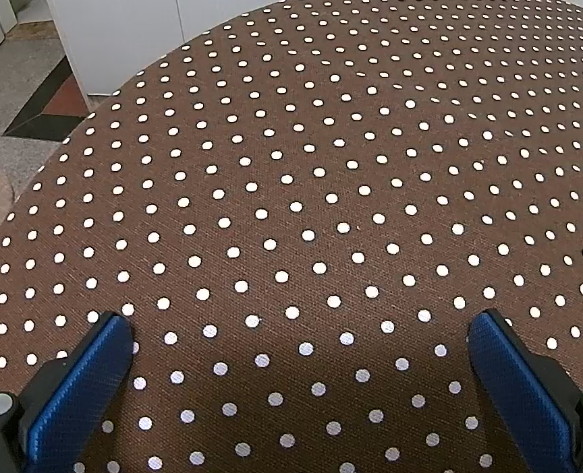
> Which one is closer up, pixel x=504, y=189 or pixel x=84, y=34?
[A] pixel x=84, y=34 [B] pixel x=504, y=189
B
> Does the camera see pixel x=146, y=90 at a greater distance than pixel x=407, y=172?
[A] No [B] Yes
B
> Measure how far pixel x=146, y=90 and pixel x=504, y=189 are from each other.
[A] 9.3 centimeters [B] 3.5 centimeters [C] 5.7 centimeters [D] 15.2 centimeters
D
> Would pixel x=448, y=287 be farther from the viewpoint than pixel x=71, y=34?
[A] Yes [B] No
B
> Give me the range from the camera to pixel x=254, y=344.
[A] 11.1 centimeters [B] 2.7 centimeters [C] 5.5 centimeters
A
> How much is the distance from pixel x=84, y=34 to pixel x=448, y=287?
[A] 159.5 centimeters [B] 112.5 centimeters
B
